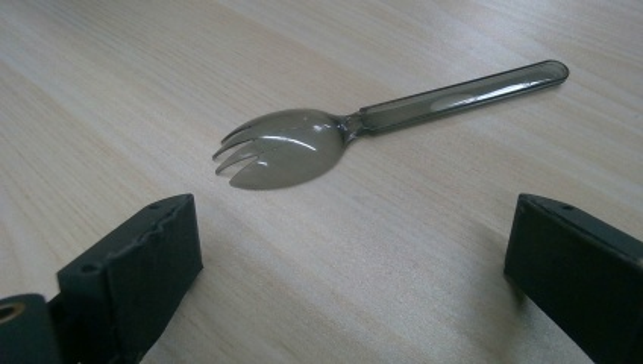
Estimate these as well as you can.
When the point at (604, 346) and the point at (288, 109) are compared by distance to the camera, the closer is the point at (604, 346).
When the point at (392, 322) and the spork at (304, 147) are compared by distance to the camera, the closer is the point at (392, 322).
